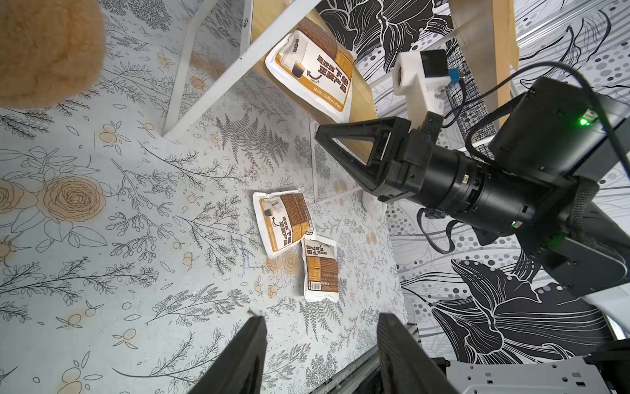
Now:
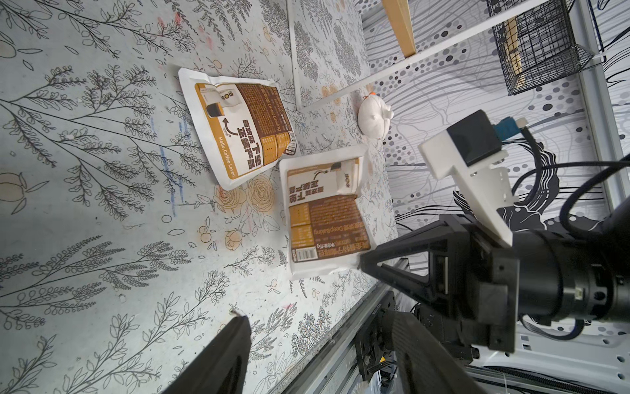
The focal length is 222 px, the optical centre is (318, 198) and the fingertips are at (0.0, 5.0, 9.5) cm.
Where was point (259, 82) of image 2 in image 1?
[292, 192]
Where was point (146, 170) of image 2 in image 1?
[233, 249]
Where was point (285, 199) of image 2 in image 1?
[305, 260]
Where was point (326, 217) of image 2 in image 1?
[327, 268]
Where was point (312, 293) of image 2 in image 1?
[322, 338]
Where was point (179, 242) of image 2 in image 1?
[245, 290]
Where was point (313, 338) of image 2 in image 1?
[322, 376]
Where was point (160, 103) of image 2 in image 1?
[242, 211]
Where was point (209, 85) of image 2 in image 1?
[266, 199]
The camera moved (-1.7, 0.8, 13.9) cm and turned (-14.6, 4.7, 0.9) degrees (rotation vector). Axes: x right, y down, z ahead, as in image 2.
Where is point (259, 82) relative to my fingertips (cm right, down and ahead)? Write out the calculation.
Same point in image 1: (292, 192)
Lens distortion: small, but non-square pixels can throw off triangulation
Estimated depth: about 23.5 cm
Right of the camera: about -6.3 cm
Down from the camera: about -11.4 cm
From the fingertips = (right, down, depth) - fingertips = (-6.3, -11.4, 23.5) - (0.0, 5.0, 9.5) = (-6.3, -16.4, 14.0) cm
Between the fingers? no
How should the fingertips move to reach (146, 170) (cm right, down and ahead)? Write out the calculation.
Same point in image 1: (233, 249)
Lens distortion: small
Corrected for the turn = (233, 249) rotated by (14.6, -4.7, -0.9) degrees = (214, 194)
Disparity in x = 214 - 146 = 68 px
Pixels from centre = 214 - 318 = -104 px
Depth = (focal length * move right - pixels from centre * move ahead) / disparity = (222 * (-1.7) - (-104) * 13.9) / 68 = (-377.4 - (-1445.6)) / 68 = 1068.2 / 68 = 15.7 cm
Right of the camera: about -12.2 cm
Down from the camera: about -1.8 cm
From the fingertips = (right, down, depth) - fingertips = (-12.2, -1.8, 15.7) - (0.0, 5.0, 9.5) = (-12.2, -6.8, 6.2) cm
Between the fingers? no
